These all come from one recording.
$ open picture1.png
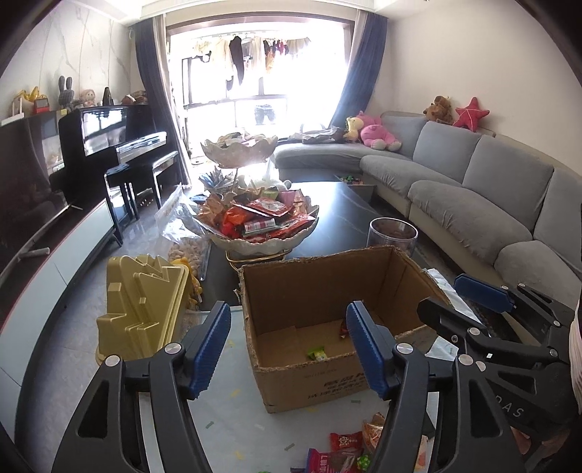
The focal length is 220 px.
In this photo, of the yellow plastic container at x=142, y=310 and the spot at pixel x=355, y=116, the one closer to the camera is the yellow plastic container at x=142, y=310.
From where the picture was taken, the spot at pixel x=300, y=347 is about 32.9 cm away.
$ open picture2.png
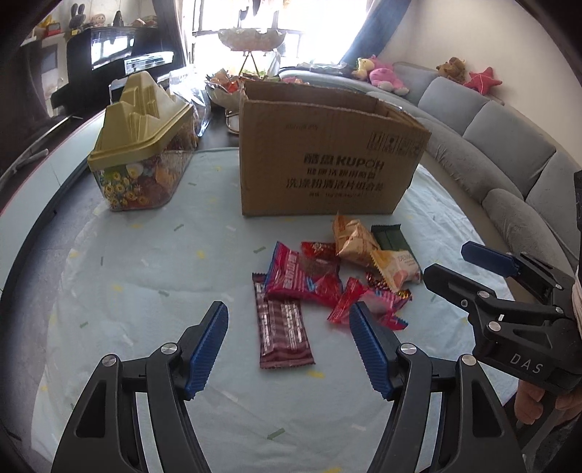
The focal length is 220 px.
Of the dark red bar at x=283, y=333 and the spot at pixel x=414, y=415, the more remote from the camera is the dark red bar at x=283, y=333.
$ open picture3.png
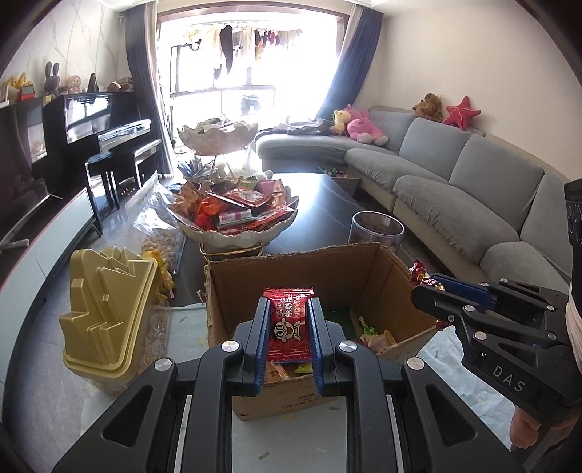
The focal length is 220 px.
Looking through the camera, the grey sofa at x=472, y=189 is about 109.3 cm away.
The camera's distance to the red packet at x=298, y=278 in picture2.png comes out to 20.9 cm.
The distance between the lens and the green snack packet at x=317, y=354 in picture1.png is 30.7 cm.
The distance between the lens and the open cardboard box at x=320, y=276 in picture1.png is 30.6 cm.
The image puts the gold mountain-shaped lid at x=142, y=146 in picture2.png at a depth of 20.9 cm.
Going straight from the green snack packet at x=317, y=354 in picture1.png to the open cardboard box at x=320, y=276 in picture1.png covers 11.9 cm.
